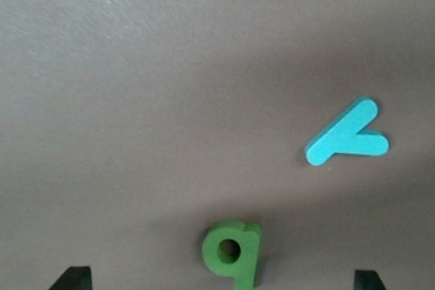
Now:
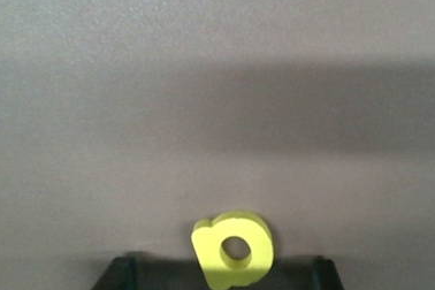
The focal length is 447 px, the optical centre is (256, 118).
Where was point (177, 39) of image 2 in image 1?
out of view
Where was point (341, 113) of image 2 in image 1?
out of view
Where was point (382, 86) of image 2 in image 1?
out of view
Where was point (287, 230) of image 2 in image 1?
out of view
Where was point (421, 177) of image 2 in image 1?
out of view
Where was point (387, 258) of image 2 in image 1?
out of view
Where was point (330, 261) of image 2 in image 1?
on the gripper
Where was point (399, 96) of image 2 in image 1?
out of view
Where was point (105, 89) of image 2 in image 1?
out of view
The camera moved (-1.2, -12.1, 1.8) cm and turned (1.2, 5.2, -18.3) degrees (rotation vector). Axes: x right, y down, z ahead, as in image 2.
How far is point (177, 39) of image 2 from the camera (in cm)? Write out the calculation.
Same point in image 1: out of view, so can't triangulate
Estimated depth ~ 14.1 cm
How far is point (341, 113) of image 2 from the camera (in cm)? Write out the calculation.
Same point in image 1: out of view, so can't triangulate
Estimated depth ~ 14.4 cm
